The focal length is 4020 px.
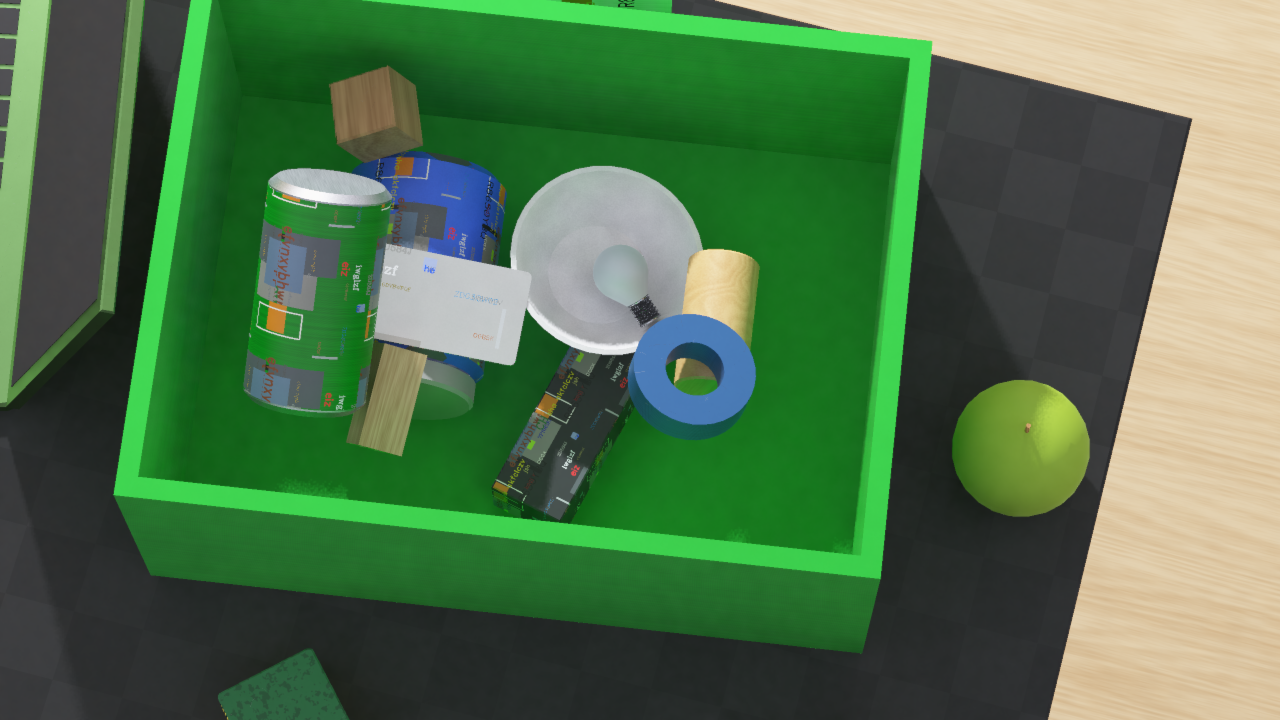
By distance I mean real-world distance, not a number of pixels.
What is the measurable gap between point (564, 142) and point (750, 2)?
104.6 centimetres

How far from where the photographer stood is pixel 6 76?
2325 mm

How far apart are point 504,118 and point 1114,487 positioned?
1.042 meters

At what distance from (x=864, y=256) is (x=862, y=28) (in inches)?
41.72

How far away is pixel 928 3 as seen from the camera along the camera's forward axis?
334.7cm

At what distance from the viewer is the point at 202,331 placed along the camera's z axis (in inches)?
89.46

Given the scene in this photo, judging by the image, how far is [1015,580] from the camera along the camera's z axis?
2251 millimetres

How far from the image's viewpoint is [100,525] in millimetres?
2259

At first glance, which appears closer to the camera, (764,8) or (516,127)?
(516,127)

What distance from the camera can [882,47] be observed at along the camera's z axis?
2.163 meters

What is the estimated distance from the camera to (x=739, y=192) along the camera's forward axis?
2.316 metres

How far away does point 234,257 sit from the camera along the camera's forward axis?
2303mm

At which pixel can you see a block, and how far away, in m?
(388, 399), 2.171 m

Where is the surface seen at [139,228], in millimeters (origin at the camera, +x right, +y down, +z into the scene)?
(-288, -76, 2311)

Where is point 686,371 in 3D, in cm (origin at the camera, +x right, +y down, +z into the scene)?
(2.5, 0.6, 217.7)

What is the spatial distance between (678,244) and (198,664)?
355mm

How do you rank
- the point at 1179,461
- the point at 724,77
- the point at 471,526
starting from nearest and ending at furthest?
the point at 471,526 < the point at 724,77 < the point at 1179,461

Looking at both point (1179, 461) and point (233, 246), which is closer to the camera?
point (233, 246)
